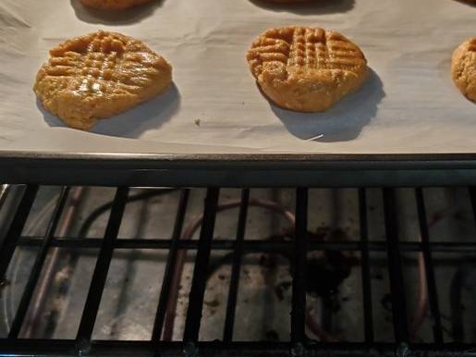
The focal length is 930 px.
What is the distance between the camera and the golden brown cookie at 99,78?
0.432 m
